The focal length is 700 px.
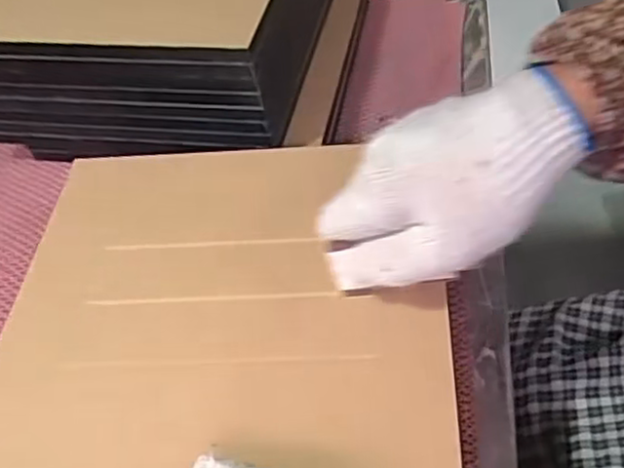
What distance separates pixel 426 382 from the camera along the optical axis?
34.4 cm

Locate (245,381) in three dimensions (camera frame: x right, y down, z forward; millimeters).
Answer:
(-33, 74, 358)

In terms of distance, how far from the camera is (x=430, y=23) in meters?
0.637

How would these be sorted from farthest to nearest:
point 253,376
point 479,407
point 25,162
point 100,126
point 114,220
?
point 25,162 → point 100,126 → point 114,220 → point 479,407 → point 253,376

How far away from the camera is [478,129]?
0.319 meters

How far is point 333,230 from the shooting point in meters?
0.355

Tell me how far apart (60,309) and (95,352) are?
1.59 inches

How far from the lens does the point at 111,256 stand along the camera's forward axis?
1.399ft

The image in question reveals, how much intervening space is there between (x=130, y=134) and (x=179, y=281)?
0.167 m

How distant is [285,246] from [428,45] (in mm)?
296

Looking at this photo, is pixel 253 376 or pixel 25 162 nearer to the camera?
pixel 253 376

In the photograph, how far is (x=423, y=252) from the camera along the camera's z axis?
332mm

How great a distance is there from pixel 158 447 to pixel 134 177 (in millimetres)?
192

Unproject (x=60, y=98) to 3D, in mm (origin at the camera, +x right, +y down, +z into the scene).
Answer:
(-181, -98, 512)

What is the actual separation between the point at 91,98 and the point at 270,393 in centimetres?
27.1

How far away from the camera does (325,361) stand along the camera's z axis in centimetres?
36.0

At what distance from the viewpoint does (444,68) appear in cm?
60.0

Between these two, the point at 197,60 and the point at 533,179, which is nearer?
the point at 533,179

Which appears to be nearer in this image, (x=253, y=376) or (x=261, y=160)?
(x=253, y=376)

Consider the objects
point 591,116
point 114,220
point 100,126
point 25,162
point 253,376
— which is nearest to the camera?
point 591,116

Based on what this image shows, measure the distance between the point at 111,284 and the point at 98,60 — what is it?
163 millimetres

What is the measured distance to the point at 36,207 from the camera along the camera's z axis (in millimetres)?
548

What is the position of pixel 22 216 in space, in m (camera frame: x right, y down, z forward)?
(-0.218, -0.014, 0.542)
